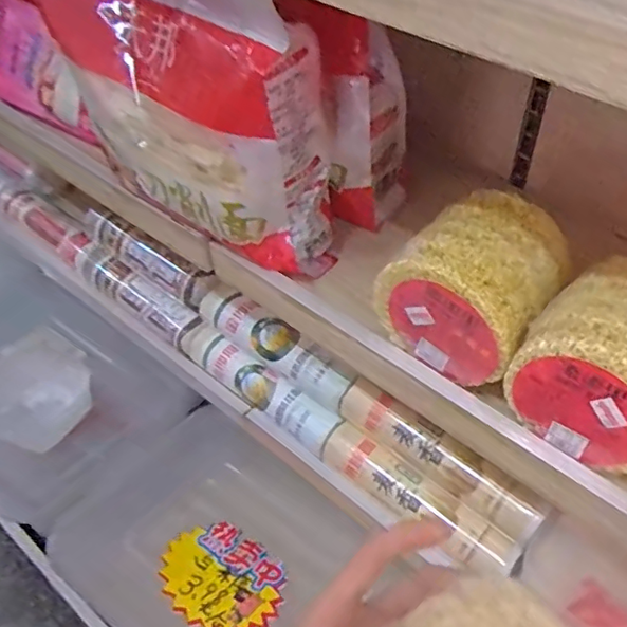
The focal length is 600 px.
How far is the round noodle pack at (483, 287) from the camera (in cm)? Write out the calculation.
Endpoints: (526, 200), (420, 361)
Actual size ≈ 15.0 cm
Apparent size = √((526 - 420)² + (361 - 200)²) = 193 px
Distance = focal length × actual size / apparent size = 600 × 15.0 / 193 = 46.6 cm
